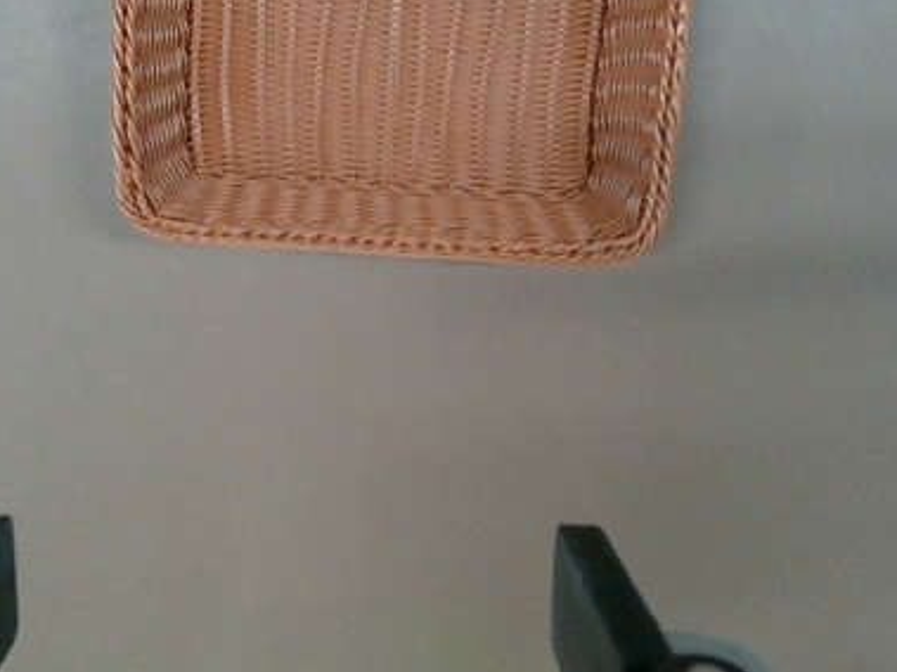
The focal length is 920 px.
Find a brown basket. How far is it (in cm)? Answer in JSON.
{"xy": [391, 46], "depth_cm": 60.9}
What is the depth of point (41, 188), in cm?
62.8
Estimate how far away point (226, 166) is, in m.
0.625
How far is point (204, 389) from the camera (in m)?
0.652
